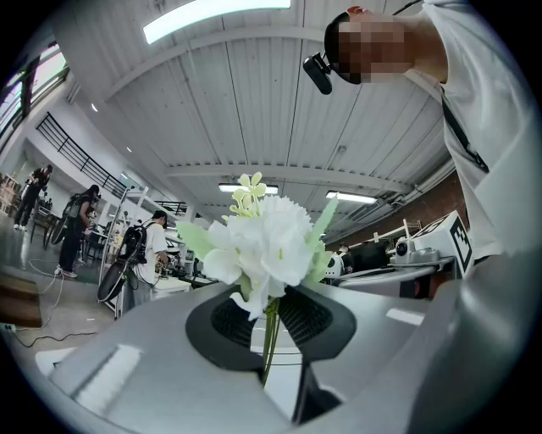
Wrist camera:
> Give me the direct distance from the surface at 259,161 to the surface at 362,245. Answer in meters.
It comes to 3.678 m.
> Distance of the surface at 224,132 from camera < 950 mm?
no
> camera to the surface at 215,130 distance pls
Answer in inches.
About 66.1 in.
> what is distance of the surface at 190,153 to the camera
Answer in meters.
I'd say 2.094 m.
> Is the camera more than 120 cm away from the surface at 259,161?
yes
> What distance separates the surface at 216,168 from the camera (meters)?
Around 2.355 m.
